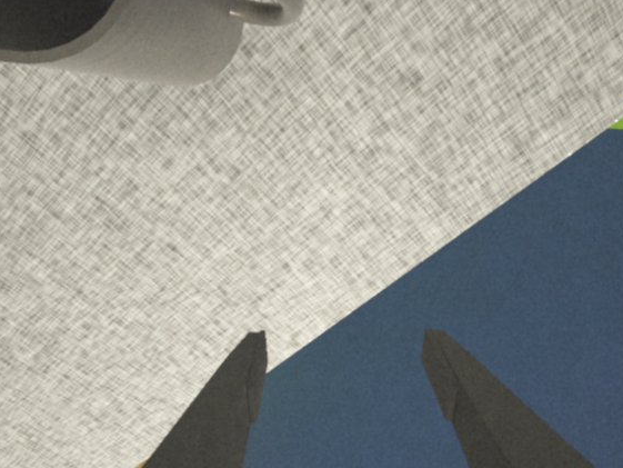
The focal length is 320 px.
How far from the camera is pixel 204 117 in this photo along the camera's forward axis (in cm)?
20.5

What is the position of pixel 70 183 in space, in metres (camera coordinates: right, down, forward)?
(-0.163, -0.033, 0.221)

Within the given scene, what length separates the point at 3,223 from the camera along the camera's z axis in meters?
0.232

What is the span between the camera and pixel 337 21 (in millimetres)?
185

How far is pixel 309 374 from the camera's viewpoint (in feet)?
2.488

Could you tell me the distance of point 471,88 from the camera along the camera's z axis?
0.646 feet

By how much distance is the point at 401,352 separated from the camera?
602mm

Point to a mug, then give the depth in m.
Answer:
(137, 28), 0.097 m

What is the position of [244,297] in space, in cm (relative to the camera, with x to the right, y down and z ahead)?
(-5.2, 5.0, 25.3)

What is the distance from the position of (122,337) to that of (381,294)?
0.622m

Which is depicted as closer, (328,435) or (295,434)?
(328,435)

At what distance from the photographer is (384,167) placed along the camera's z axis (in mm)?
215

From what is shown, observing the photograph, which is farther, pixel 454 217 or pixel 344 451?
pixel 344 451

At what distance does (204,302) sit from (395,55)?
21.9 centimetres

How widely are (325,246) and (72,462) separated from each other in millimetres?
347

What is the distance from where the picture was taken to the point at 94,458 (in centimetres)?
32.4

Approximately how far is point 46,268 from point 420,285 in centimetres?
64.8

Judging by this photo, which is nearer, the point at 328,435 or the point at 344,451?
the point at 344,451
